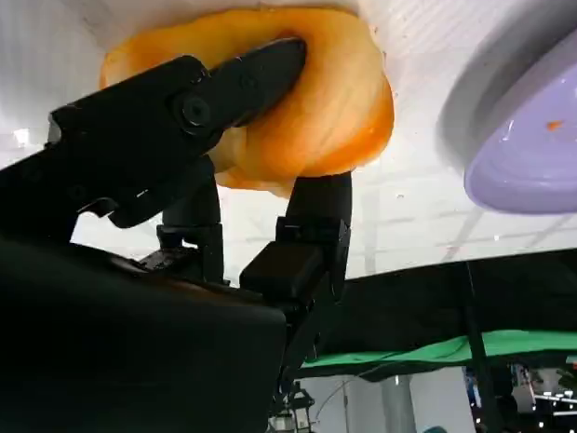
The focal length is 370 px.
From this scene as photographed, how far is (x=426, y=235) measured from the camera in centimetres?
33.5

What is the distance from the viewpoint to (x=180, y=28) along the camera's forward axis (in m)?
0.116

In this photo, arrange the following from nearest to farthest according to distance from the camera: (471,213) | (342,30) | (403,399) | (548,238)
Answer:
(342,30)
(471,213)
(548,238)
(403,399)

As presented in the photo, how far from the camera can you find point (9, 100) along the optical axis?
15.1cm

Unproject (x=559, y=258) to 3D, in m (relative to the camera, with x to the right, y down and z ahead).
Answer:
(0.488, 0.075, 0.645)

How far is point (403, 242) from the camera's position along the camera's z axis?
1.150ft

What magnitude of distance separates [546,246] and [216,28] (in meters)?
0.430

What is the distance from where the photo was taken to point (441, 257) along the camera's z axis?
1.330 feet

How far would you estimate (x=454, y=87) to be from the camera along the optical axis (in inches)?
6.12

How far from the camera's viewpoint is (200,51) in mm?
116

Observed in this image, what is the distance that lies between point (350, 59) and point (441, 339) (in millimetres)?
682

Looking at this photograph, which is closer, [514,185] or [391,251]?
[514,185]

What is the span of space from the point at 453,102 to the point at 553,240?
30.8cm

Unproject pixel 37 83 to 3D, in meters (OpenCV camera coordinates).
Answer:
(-0.099, -0.052, 0.143)

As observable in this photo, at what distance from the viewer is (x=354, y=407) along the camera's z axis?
5.059 feet

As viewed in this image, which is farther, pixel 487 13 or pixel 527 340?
pixel 527 340

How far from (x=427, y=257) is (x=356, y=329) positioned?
33.5 centimetres

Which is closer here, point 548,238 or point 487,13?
point 487,13

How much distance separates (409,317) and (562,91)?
23.35 inches

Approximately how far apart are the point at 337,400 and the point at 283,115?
1676 mm

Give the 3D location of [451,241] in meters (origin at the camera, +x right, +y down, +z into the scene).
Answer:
(0.161, 0.025, 0.357)

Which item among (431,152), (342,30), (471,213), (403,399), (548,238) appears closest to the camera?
(342,30)

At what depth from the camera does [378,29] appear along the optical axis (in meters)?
0.126
